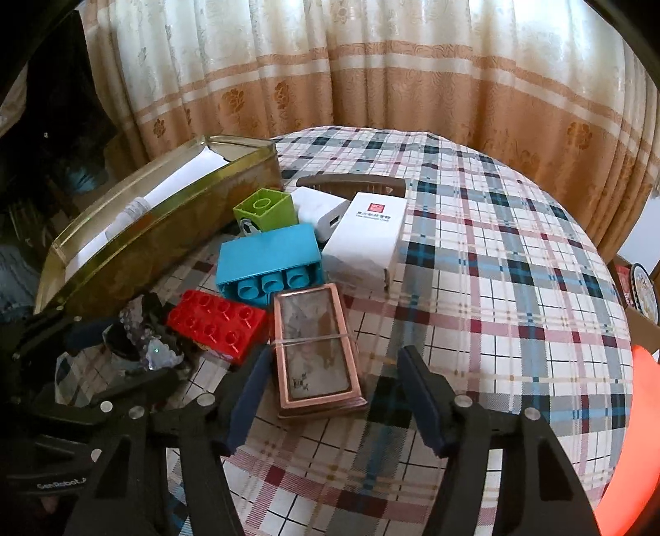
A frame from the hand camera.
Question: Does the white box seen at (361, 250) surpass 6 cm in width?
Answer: no

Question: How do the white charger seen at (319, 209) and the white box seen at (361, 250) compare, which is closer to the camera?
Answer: white box

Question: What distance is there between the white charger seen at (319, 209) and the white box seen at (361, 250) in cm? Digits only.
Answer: 5.9

